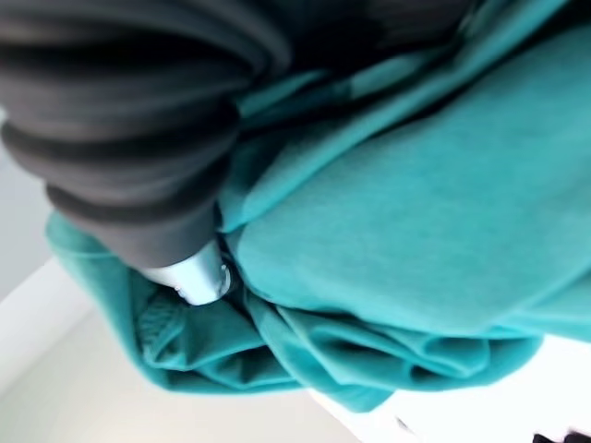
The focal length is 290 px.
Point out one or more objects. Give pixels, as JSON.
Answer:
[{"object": "teal garment", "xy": [416, 231]}]

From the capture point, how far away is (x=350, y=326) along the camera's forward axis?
8.0cm

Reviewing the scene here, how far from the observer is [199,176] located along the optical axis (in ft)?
0.199

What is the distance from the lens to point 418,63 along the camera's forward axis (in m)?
0.062

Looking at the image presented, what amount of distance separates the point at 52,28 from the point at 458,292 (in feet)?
0.268

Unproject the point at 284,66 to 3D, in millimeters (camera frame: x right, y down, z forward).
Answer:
(1, -36, 62)

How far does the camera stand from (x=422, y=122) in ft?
0.189

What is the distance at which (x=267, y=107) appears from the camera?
0.073 metres

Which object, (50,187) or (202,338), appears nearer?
(50,187)

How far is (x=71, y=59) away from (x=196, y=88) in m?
0.017

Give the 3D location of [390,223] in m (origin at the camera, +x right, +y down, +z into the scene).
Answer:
(0.024, -0.003, 0.064)

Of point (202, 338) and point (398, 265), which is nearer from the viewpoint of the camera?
point (398, 265)

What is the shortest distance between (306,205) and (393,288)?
0.092 feet

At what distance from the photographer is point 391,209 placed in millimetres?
63

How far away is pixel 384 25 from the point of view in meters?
0.064

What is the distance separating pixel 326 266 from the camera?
0.072 meters
